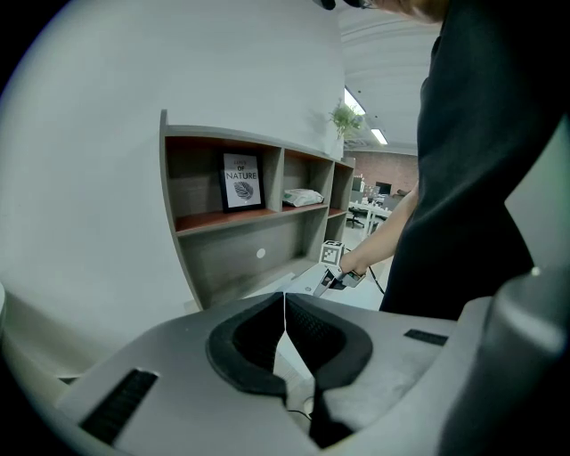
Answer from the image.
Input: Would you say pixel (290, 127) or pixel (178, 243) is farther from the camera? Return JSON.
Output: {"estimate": "pixel (290, 127)"}
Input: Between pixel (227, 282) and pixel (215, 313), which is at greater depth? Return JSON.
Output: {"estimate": "pixel (227, 282)"}
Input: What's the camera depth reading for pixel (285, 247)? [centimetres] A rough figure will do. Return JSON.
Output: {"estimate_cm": 73}
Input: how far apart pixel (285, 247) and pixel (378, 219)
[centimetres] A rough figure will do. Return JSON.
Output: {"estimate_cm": 382}
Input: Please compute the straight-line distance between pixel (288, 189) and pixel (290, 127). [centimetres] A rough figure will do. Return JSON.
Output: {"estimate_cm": 28}
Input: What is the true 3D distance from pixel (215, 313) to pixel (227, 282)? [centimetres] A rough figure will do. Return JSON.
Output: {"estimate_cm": 55}
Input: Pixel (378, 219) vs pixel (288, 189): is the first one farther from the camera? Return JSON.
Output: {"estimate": true}
